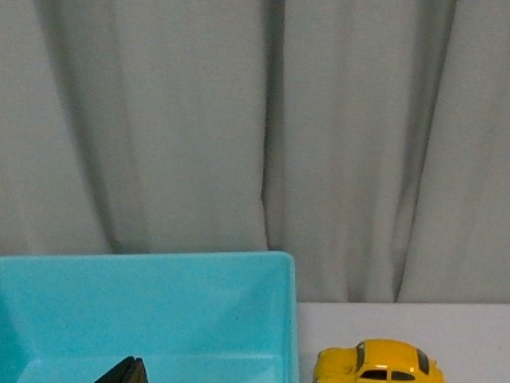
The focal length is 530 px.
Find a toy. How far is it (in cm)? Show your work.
Pixel: (383, 371)
Edge pixels: (315, 368), (444, 376)
Size in the image = √((444 - 315)² + (376 - 368)²) = 129 px
True size ≈ 10.3 cm
Depth = focal length × true size / size in the image = 530 × 10.3 / 129 = 42.3 cm
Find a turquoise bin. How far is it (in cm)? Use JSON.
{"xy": [36, 327], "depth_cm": 44.9}
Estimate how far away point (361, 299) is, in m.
0.55
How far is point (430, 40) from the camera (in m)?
0.41
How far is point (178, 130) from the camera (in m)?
0.43
